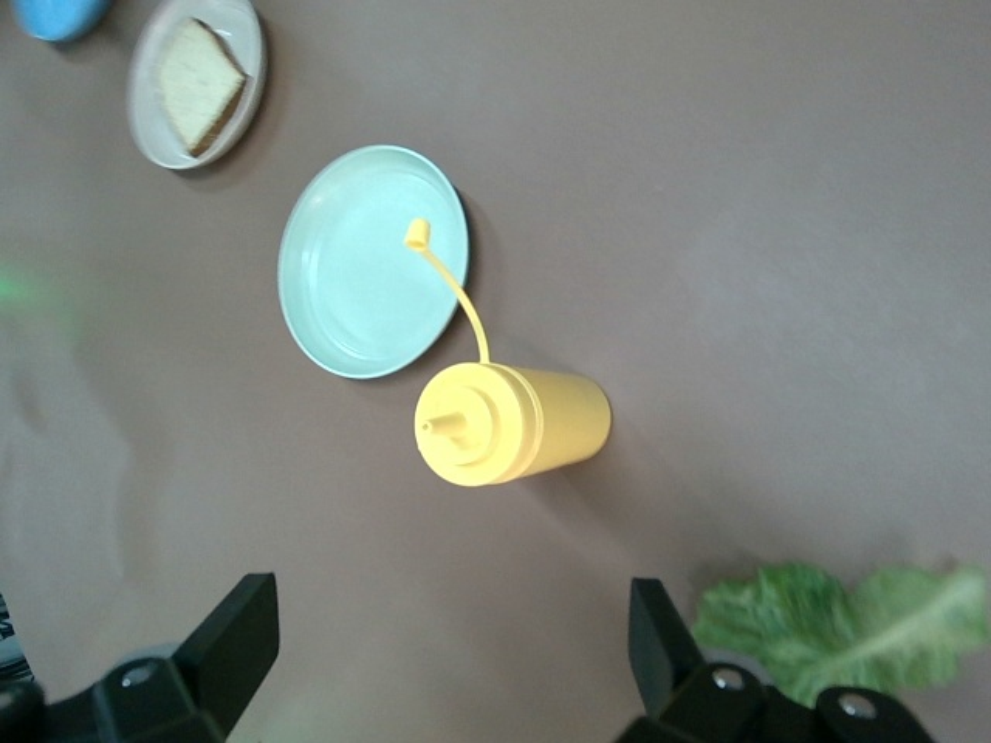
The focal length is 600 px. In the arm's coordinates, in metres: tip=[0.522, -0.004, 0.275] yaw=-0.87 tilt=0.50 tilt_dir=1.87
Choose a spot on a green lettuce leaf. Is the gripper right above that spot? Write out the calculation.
Green lettuce leaf: at (836, 627)
Where the gripper would land: (661, 483)
Gap right in the picture ≈ 0.103 m
Gap up in the picture ≈ -0.080 m
Picture right, in the arm's axes = (cos(yaw), sin(yaw)) = (cos(-0.87), sin(-0.87)) = (0.645, -0.764)
Picture up, in the arm's axes = (-sin(yaw), cos(yaw)) = (0.764, 0.645)
Move = gap right × picture right + gap up × picture up = 0.103 × (0.645, -0.764) + (-0.080) × (0.764, 0.645) = (0.005, -0.130) m
New position = tip + move = (0.522, -0.004) + (0.005, -0.130) = (0.527, -0.134) m
Distance to move = √(0.005² + (-0.130)²) = 0.130 m
Lined up (within 0.02 m)? 0.130 ≥ 0.02, so no
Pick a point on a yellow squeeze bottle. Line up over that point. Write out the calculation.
Yellow squeeze bottle: at (513, 421)
Where the gripper would land: (661, 483)
Gap right in the picture ≈ -0.036 m
Gap up in the picture ≈ 0.045 m
Picture right, in the arm's axes = (cos(yaw), sin(yaw)) = (cos(-0.87), sin(-0.87)) = (0.645, -0.764)
Picture up, in the arm's axes = (-sin(yaw), cos(yaw)) = (0.764, 0.645)
Move = gap right × picture right + gap up × picture up = -0.036 × (0.645, -0.764) + 0.045 × (0.764, 0.645) = (0.011, 0.057) m
New position = tip + move = (0.522, -0.004) + (0.011, 0.057) = (0.533, 0.053) m
Distance to move = √(0.011² + 0.057²) = 0.058 m
Lined up to begin with (within 0.02 m)? 0.058 ≥ 0.02, so no
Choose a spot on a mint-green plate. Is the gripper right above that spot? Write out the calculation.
Mint-green plate: at (372, 259)
Where the gripper would land: (661, 483)
Gap right in the picture ≈ -0.242 m
Gap up in the picture ≈ 0.187 m
Picture right, in the arm's axes = (cos(yaw), sin(yaw)) = (cos(-0.87), sin(-0.87)) = (0.645, -0.764)
Picture up, in the arm's axes = (-sin(yaw), cos(yaw)) = (0.764, 0.645)
Move = gap right × picture right + gap up × picture up = -0.242 × (0.645, -0.764) + 0.187 × (0.764, 0.645) = (-0.013, 0.306) m
New position = tip + move = (0.522, -0.004) + (-0.013, 0.306) = (0.509, 0.302) m
Distance to move = √((-0.013)² + 0.306²) = 0.306 m
Lined up (within 0.02 m)? 0.306 ≥ 0.02, so no
